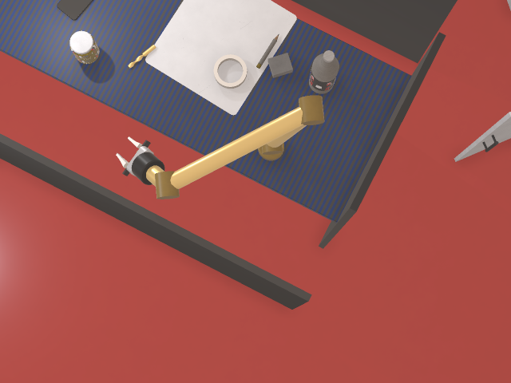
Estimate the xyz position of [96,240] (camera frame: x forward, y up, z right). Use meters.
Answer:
(3.906, -0.181, -0.586)

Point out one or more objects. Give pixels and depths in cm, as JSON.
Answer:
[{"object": "marker", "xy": [267, 52], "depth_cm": 319.2}, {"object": "jar", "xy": [84, 47], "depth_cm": 308.2}]

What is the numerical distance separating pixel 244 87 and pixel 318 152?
0.296 meters

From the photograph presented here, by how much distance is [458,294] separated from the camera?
388.9 centimetres

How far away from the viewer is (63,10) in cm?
321.0

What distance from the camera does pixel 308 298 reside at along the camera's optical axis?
282.0 cm

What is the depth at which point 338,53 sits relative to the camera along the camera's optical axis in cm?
320.7

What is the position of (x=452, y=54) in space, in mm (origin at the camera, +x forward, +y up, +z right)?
(4007, 517, 743)

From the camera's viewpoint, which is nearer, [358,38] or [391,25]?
[391,25]

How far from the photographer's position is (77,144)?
155.61 inches

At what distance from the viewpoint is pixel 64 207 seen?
12.866 ft

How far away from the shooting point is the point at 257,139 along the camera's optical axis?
2681mm

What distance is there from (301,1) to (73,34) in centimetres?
117.3

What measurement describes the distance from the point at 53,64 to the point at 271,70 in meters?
0.654

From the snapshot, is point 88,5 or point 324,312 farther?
point 324,312

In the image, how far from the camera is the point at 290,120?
266.1 cm

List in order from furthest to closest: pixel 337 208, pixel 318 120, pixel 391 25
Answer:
1. pixel 391 25
2. pixel 337 208
3. pixel 318 120

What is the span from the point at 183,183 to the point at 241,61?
23.34 inches
